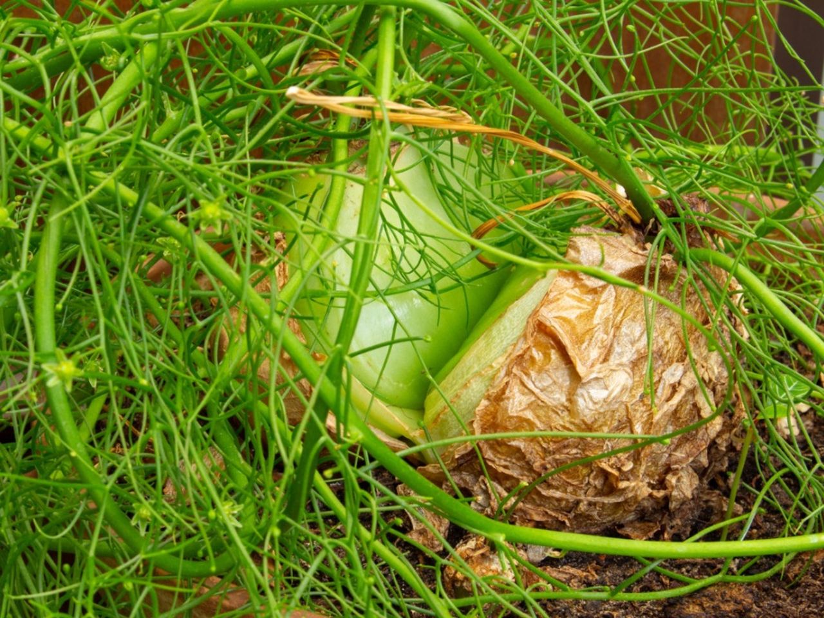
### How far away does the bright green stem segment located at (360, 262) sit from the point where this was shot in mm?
approx. 414 millimeters

